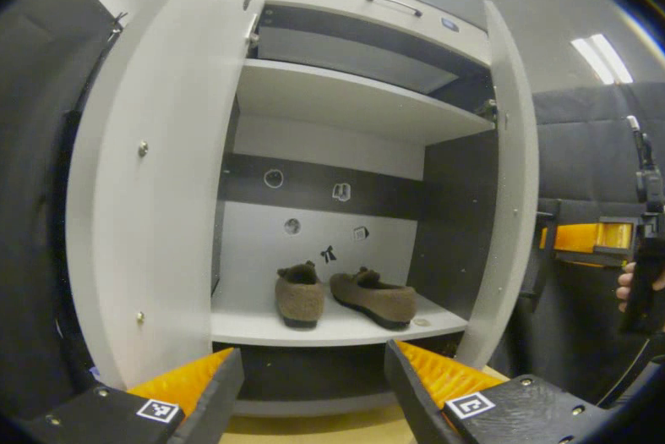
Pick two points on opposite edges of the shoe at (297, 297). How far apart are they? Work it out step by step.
Physical span: about 8.9 cm
Endpoints: (276, 304), (324, 290)
Span in the image = sqrt((324 - 276)^2 + (304 - 290)^2) = 50 px
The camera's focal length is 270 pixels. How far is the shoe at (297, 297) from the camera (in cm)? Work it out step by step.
Depth = focal length * physical span / span in the image = 270 * 8.9 / 50 = 48.1 cm
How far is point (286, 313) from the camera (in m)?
0.45
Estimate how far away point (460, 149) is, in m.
0.54
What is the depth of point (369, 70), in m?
0.59
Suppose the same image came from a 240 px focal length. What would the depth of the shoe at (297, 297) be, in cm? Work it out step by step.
Depth = focal length * physical span / span in the image = 240 * 8.9 / 50 = 42.7 cm
